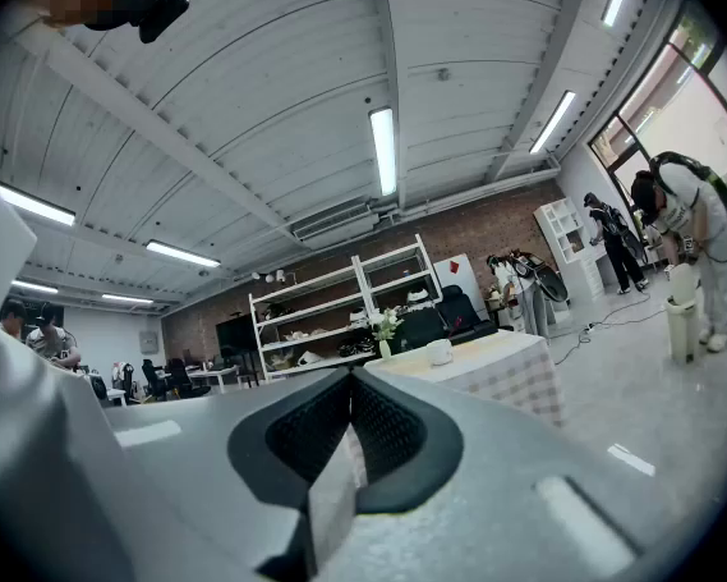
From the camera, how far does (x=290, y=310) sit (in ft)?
9.952

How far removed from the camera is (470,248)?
3.095m

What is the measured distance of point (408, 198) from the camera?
3192mm

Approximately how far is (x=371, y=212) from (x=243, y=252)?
2.501 m

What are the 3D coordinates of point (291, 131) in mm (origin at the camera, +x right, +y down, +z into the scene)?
(-657, -1484, 1387)

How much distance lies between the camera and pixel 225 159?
1382 millimetres

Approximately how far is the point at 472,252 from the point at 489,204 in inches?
43.36

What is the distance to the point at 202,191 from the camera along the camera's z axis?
1615 millimetres

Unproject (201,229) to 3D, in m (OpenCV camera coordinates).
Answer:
(-2.354, -0.854, 2.189)

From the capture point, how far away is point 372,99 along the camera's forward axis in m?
1.281

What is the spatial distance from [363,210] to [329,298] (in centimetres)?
162.9

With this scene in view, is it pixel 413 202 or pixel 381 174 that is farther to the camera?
pixel 413 202

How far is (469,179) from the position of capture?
9.966 ft

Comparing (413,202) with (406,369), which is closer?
(406,369)

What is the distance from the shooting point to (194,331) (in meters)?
3.966

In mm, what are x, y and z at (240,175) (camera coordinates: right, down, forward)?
(-1337, -1242, 1662)

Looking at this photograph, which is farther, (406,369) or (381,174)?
(381,174)

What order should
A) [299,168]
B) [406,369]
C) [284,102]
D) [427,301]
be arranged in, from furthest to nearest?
1. [427,301]
2. [299,168]
3. [284,102]
4. [406,369]

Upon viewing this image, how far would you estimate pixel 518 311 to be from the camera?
7.702 ft

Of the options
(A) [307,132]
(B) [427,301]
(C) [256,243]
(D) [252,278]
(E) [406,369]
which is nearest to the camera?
(E) [406,369]

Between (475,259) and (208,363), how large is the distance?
598.7 cm

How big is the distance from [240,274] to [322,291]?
81.36 inches

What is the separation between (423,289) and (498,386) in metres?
2.158
